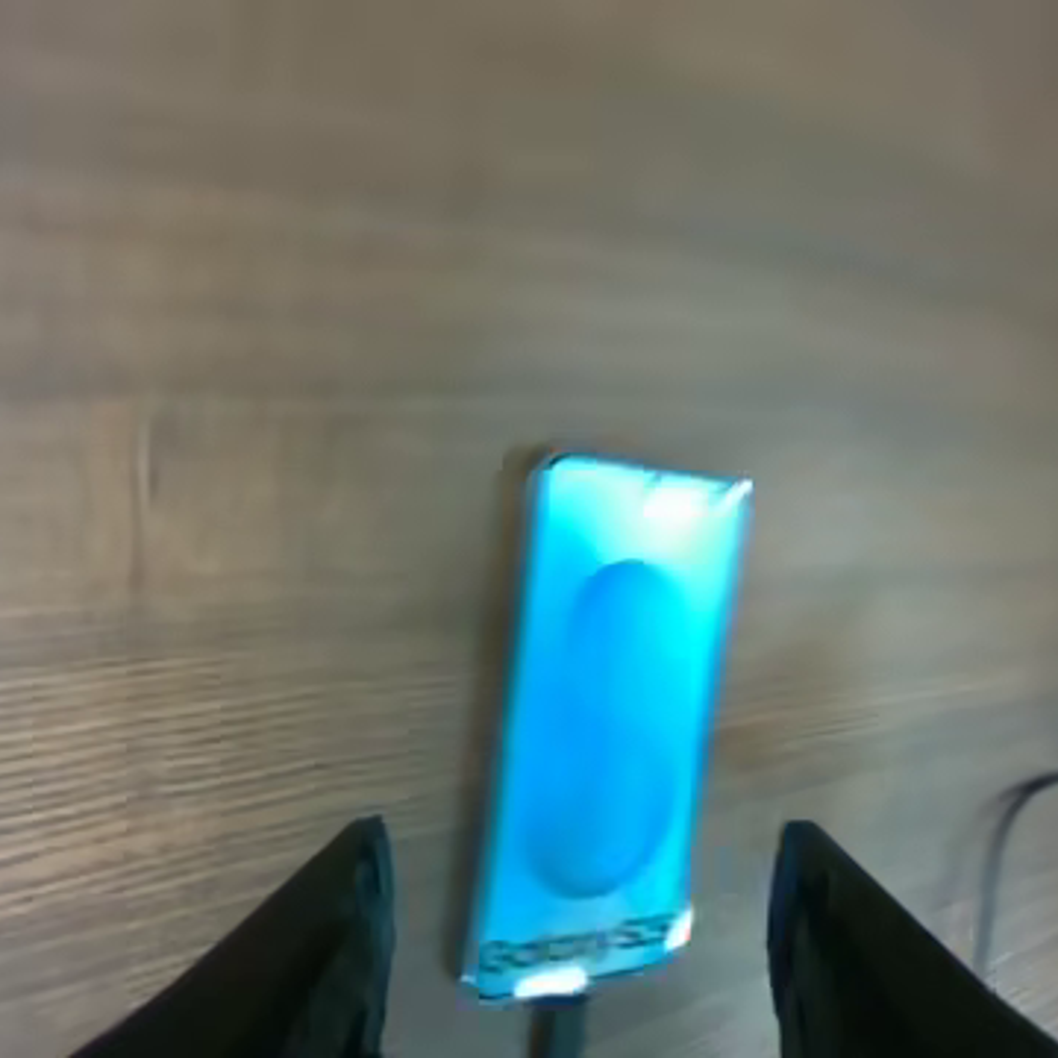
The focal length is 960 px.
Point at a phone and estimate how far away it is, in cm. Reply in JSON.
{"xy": [639, 527], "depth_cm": 26.0}
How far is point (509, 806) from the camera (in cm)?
24.7
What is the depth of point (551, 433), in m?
0.25
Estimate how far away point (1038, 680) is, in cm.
40.6
